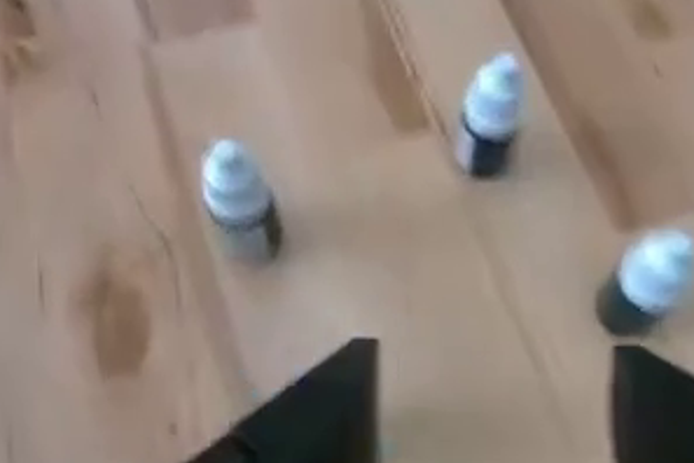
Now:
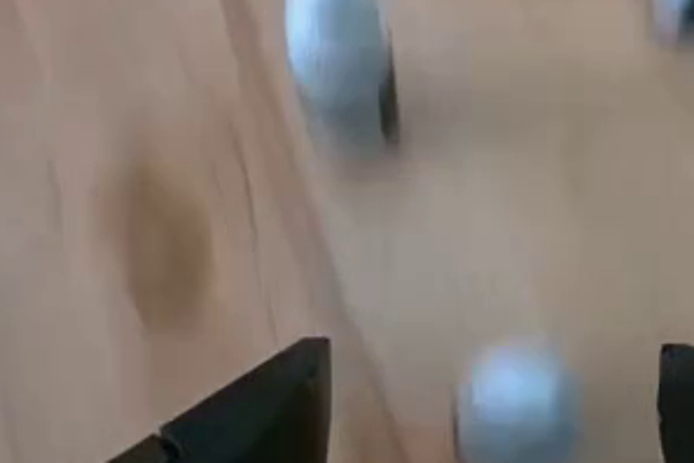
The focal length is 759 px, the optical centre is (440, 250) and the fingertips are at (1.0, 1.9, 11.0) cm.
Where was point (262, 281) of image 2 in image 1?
[185, 342]
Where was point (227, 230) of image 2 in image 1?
[161, 308]
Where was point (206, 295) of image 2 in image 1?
[146, 352]
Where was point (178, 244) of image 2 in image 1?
[128, 318]
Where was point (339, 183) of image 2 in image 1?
[239, 277]
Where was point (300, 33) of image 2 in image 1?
[210, 181]
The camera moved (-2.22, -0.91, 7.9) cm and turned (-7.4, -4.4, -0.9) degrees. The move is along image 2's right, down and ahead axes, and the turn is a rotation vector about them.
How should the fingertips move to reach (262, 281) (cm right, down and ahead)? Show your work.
Same point in image 1: (185, 342)
Lens distortion: small
Without the rotation = (185, 342) rotated by (7.4, 4.4, 0.9) degrees = (249, 239)
Parallax in y = 239 - 281 = -42 px
Pixels from centre = 239 - 250 = -11 px
Depth = (focal length × move down - pixels from centre × move ahead) / parallax = (759 × (-0.91) - (-11) × 7.9) / (-42) = (-690.69 - (-86.9)) / (-42) = -603.79 / (-42) = 14.4 cm
Right of the camera = (x - centre x) × depth / focal length = (262 - 440) × 14.4 / 759 = -3.4 cm
Down from the camera = (y - centre y) × depth / focal length = (281 - 250) × 14.4 / 759 = 0.6 cm
Offset = (right, down, depth) - fingertips = (-3.4, 0.6, 14.4) - (1.0, 1.9, 11.0) = (-4.4, -1.3, 3.4) cm
Between the fingers? no
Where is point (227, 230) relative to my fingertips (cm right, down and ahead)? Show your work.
Same point in image 1: (161, 308)
Lens distortion: small
Without the rotation = (161, 308) rotated by (7.4, 4.4, 0.9) degrees = (226, 206)
Parallax in y = 206 - 230 = -24 px
Pixels from centre = 206 - 250 = -44 px
Depth = (focal length × move down - pixels from centre × move ahead) / parallax = (759 × (-0.91) - (-44) × 7.9) / (-24) = (-690.69 - (-347.6)) / (-24) = -343.09 / (-24) = 14.3 cm
Right of the camera = (x - centre x) × depth / focal length = (227 - 440) × 14.3 / 759 = -4.0 cm
Down from the camera = (y - centre y) × depth / focal length = (230 - 250) × 14.3 / 759 = -0.4 cm
Offset = (right, down, depth) - fingertips = (-4.0, -0.4, 14.3) - (1.0, 1.9, 11.0) = (-5.0, -2.3, 3.3) cm
Between the fingers? no
